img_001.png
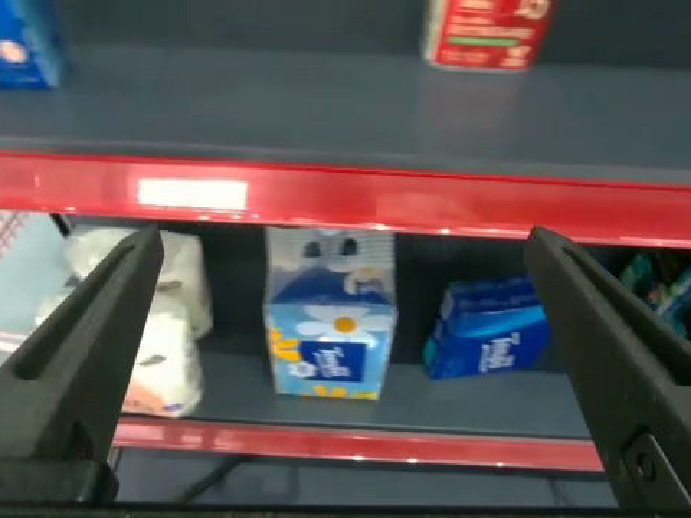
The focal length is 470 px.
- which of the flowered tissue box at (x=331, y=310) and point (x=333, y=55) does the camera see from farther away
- The flowered tissue box at (x=331, y=310)
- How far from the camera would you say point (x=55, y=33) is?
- 33 cm
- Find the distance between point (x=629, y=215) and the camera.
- 31 cm
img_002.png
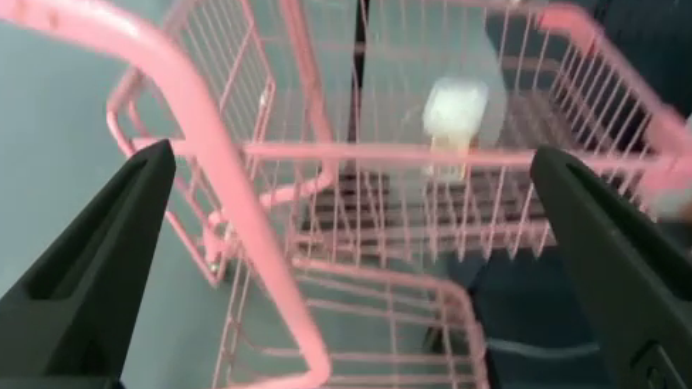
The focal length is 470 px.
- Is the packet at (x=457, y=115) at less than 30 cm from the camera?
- No
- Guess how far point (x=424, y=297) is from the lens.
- 102 cm
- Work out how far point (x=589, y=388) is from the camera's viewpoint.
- 88 cm
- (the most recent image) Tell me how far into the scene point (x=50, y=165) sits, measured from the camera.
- 129 cm
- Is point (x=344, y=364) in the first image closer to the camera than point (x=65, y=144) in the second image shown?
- Yes
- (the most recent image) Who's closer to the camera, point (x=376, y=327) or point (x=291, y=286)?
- Point (x=291, y=286)
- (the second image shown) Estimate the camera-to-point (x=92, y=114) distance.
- 145 cm
